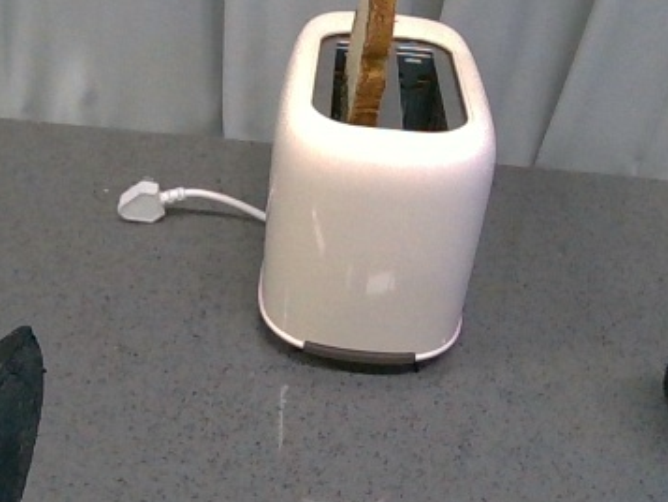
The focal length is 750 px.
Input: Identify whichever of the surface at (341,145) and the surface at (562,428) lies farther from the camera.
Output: Farther: the surface at (562,428)
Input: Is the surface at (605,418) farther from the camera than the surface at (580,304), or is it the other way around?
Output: The surface at (580,304) lies farther out.
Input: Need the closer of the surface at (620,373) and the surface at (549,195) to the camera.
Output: Pretty sure it's the surface at (620,373).
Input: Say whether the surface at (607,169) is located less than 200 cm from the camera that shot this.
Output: yep
